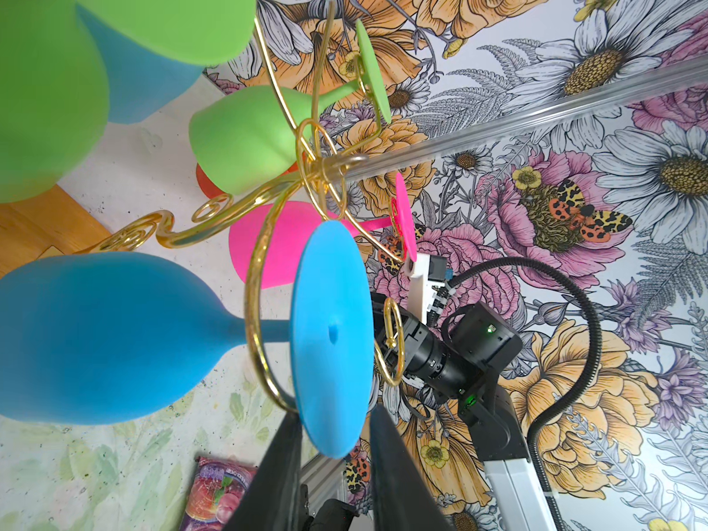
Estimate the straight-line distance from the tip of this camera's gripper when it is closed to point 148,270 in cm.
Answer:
11.2

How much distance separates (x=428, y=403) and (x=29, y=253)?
81.0cm

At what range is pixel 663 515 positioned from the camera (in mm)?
622

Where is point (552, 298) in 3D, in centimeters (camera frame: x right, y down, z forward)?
(46.4, 7.2, 72.7)

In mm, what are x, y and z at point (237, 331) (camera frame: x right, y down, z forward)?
(-50, 26, 127)

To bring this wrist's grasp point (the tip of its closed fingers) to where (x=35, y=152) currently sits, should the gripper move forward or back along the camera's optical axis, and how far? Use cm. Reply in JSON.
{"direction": "forward", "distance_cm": 2.3}

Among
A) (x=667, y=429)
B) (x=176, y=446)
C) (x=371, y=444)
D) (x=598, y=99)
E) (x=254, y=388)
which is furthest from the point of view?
(x=598, y=99)

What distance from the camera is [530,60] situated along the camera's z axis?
24.52 inches

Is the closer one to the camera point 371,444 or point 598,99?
point 371,444

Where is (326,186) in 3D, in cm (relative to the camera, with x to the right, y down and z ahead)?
(-1.7, -4.5, 17.7)

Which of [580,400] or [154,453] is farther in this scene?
[580,400]

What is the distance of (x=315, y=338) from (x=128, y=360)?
0.275ft

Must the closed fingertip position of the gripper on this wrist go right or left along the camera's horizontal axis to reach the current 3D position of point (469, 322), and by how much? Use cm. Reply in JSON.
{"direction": "right", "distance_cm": 15.2}

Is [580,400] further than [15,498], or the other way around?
[580,400]

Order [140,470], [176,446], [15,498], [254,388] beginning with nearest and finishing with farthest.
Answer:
[15,498] < [140,470] < [176,446] < [254,388]

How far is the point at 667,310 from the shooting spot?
65.2 centimetres

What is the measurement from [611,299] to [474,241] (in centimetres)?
30.3

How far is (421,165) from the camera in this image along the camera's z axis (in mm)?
888

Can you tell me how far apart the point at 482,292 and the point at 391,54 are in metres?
0.556

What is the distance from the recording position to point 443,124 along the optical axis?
31.26 inches

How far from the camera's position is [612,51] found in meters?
0.623

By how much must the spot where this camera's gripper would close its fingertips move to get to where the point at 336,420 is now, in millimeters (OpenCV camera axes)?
(-1, -1, 1)

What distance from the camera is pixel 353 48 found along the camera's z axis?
54.2 cm

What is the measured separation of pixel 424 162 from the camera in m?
0.886

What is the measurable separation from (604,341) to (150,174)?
922 mm

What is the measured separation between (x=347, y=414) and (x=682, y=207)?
904 millimetres

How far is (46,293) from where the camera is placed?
0.128 metres
